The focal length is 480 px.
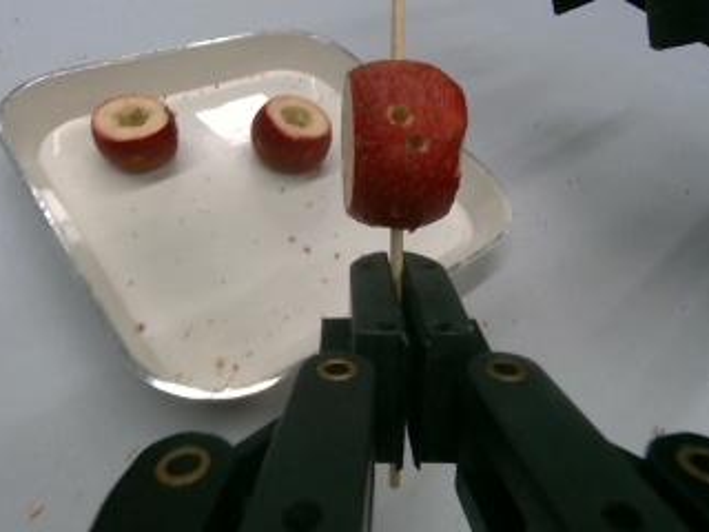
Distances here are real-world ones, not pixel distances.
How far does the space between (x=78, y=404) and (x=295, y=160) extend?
110 millimetres

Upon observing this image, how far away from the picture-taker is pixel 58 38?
22.2cm

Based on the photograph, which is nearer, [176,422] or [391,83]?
[391,83]

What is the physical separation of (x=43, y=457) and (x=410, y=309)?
10.5 cm

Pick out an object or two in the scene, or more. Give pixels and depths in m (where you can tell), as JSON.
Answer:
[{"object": "thin wooden skewer", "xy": [397, 27]}, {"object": "white tray", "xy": [40, 94], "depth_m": 0.175}]

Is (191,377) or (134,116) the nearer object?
(191,377)

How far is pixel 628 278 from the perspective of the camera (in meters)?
0.204

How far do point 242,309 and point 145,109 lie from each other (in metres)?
0.085

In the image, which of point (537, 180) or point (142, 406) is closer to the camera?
point (142, 406)

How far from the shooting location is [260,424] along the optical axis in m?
0.135

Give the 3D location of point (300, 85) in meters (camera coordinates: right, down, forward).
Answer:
(-0.027, -0.088, 0.235)

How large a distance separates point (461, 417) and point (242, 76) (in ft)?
0.679

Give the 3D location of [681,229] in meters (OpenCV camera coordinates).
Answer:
(0.157, -0.018, 0.234)

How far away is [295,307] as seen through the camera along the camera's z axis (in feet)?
0.517

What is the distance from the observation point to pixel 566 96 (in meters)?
0.291

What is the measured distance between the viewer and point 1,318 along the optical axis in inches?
5.42

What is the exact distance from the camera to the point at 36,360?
132mm

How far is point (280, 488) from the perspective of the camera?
4.6cm
